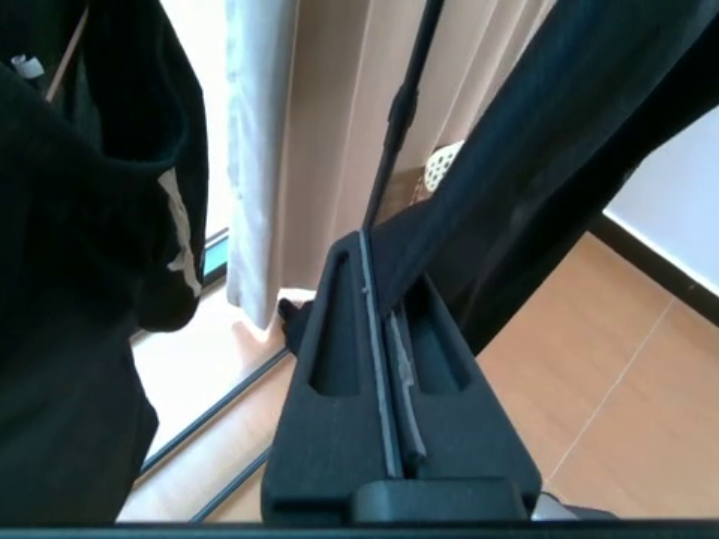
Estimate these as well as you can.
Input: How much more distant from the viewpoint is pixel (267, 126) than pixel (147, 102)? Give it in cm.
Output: 36.8 cm farther.
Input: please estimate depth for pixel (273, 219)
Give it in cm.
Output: I'd say 88.5 cm.
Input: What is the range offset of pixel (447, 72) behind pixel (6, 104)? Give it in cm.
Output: Approximately 81.0 cm.
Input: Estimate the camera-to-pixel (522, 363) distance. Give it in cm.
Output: The depth is 136.9 cm.
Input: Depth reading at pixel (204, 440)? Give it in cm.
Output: That's 112.0 cm.
